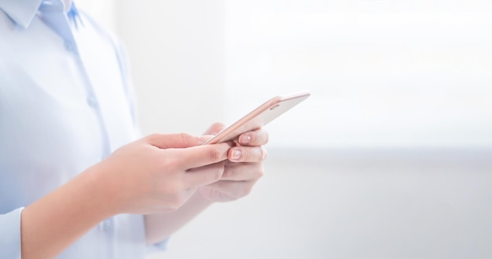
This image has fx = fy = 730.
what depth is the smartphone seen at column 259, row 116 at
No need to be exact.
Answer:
I'd estimate 0.76 metres.
